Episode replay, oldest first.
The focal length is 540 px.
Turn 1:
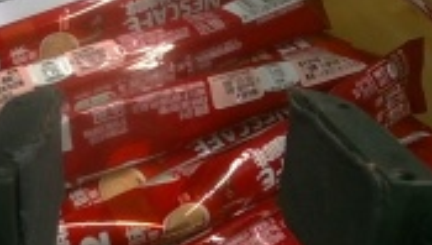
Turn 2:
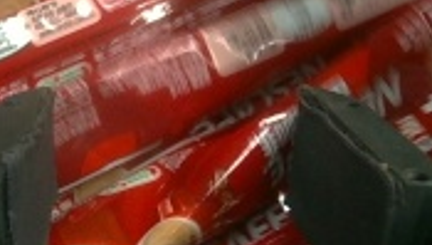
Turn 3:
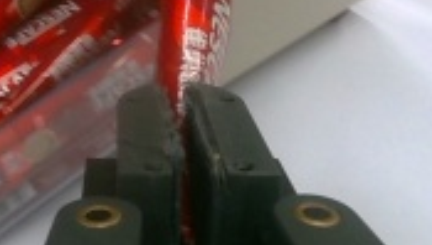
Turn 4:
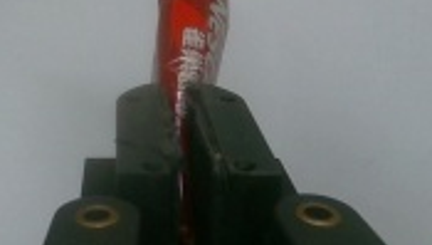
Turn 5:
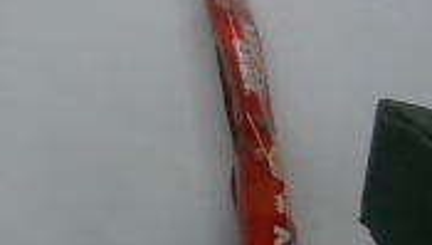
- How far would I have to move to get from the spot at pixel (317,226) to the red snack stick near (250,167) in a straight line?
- 30 mm
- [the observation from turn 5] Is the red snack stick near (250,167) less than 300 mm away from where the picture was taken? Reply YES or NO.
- YES
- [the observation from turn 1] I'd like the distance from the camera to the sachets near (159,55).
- 164 mm
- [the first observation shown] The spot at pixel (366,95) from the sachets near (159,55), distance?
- 66 mm
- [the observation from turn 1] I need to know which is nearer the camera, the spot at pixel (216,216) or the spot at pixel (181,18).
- the spot at pixel (216,216)
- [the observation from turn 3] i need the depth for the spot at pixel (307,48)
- 317 mm
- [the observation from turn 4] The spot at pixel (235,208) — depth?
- 79 mm
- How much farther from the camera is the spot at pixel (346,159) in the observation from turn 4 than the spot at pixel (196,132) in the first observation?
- 41 mm
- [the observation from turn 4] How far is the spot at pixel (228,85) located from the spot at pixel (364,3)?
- 80 mm
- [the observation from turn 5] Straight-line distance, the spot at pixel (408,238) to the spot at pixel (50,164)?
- 112 mm
